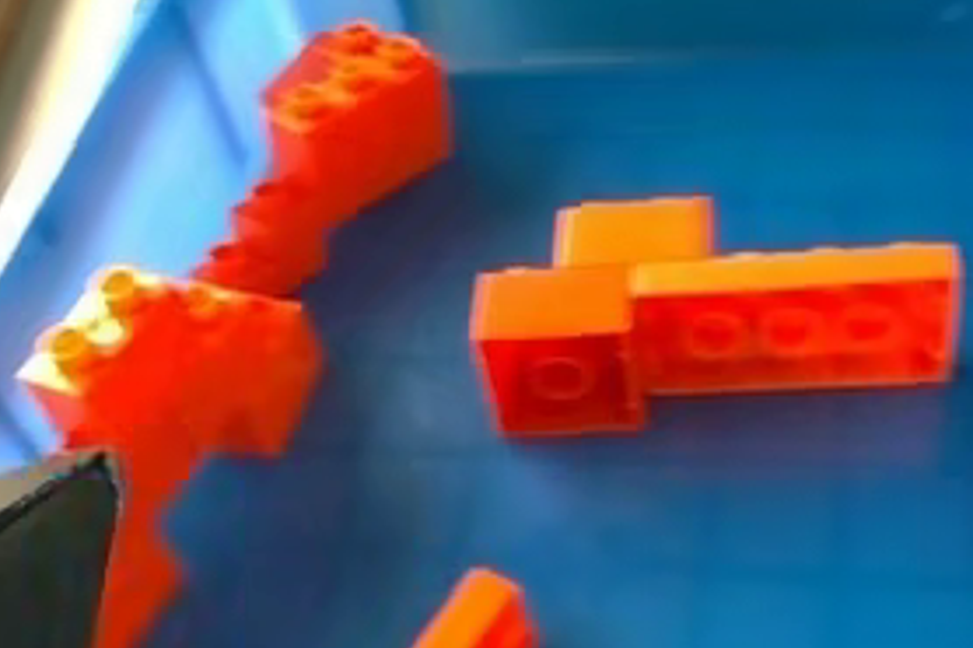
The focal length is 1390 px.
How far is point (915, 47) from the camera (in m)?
0.33
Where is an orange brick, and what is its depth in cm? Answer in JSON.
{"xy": [824, 316], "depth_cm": 25.0}
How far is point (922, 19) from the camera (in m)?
0.32
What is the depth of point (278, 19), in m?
0.35
